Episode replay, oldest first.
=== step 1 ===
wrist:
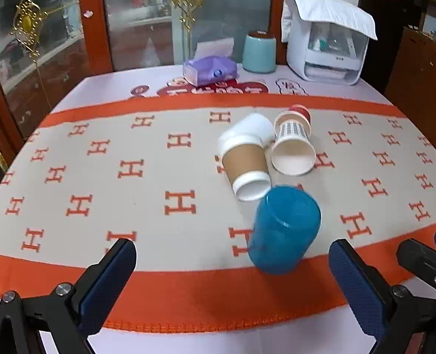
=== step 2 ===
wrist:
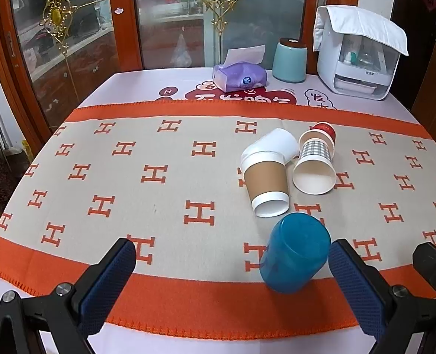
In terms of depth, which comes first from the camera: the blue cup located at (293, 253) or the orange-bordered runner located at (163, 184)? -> the blue cup
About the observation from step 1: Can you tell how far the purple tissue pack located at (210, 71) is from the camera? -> 23.3 inches
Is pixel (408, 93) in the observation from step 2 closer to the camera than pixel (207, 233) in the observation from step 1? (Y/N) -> N
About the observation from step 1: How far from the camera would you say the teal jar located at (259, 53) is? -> 25.0 inches
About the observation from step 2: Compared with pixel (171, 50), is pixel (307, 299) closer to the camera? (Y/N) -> Y
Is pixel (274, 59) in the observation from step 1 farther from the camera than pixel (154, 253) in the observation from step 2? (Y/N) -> Y
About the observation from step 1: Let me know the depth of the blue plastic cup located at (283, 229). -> 7.8 inches
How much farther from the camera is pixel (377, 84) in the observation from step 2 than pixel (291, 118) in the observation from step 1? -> 7.4 inches
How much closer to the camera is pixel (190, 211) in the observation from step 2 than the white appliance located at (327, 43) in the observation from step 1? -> 8.9 inches
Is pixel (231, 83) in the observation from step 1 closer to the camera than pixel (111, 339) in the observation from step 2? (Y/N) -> N
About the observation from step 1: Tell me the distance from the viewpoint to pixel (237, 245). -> 11.3 inches
